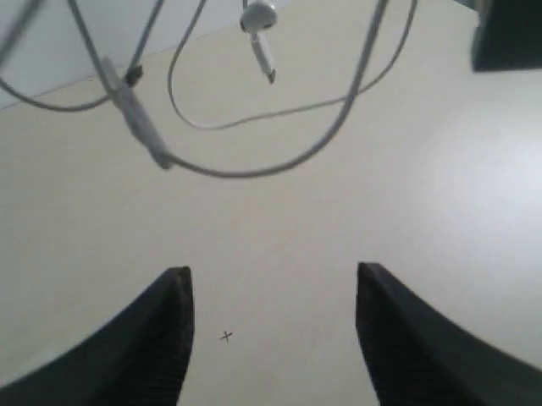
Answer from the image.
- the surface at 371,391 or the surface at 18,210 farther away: The surface at 18,210
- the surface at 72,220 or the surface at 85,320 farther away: The surface at 72,220
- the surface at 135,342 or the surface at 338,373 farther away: The surface at 338,373
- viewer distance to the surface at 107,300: 0.366 metres
